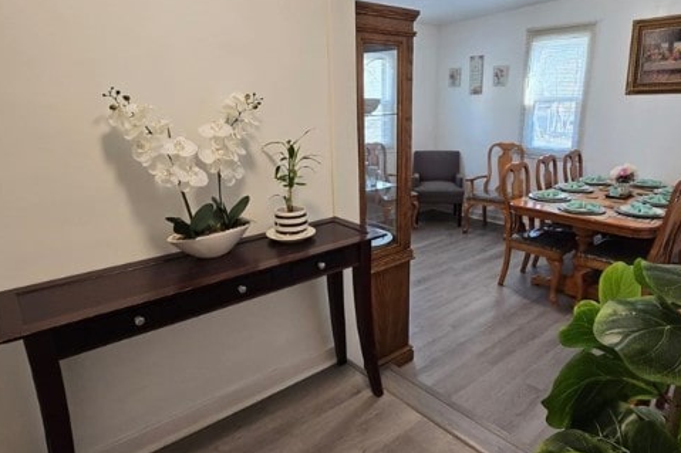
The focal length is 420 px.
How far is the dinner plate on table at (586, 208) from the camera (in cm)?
287.1
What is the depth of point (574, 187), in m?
3.51
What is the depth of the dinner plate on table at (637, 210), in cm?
273.4
